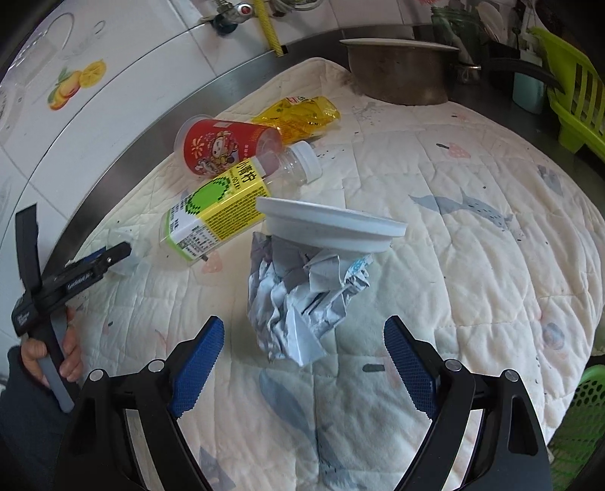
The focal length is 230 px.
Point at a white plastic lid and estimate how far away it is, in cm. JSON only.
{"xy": [329, 223], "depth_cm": 10.1}
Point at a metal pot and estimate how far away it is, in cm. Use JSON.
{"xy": [401, 72], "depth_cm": 21.1}
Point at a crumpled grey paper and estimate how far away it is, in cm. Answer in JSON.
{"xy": [299, 298], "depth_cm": 11.4}
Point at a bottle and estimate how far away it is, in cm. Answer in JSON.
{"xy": [227, 208], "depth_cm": 18.5}
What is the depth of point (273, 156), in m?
0.201
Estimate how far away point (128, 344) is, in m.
0.196
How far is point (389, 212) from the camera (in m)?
0.174
